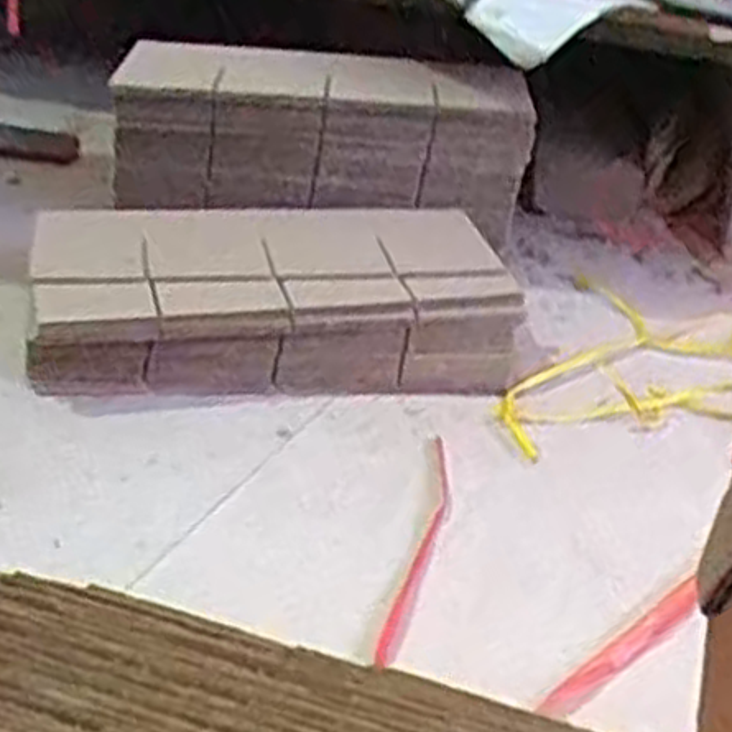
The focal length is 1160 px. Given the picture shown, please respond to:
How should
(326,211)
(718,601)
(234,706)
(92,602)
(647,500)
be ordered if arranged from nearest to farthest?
(718,601), (234,706), (92,602), (647,500), (326,211)

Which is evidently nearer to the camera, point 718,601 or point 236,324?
point 718,601

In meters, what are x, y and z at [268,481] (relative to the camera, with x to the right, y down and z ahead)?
(-0.062, 0.074, 0.738)

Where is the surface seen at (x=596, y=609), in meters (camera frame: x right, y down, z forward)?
(0.129, 0.136, 0.639)

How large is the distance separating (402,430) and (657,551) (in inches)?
7.91

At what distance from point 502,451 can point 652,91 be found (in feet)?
1.471

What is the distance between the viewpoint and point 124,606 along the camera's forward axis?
428 millimetres

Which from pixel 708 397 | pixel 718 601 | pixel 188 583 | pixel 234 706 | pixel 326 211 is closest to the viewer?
pixel 718 601

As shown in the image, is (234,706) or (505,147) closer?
(234,706)

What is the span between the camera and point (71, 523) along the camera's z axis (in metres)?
0.684

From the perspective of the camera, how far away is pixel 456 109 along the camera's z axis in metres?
0.958

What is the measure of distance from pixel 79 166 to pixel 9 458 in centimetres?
50.1

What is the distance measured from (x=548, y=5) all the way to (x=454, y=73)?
0.113 m

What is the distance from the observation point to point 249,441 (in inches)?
30.06

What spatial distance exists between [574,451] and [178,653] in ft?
1.393

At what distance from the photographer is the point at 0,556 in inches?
26.51

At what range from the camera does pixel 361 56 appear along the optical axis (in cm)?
103.5

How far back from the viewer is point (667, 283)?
102.4 centimetres

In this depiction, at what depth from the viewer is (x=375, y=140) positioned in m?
0.960

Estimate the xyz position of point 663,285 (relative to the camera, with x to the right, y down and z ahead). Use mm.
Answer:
(264, -71, 1023)

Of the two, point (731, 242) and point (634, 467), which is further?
point (731, 242)

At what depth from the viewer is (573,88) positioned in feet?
3.123

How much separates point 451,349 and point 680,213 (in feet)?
1.223
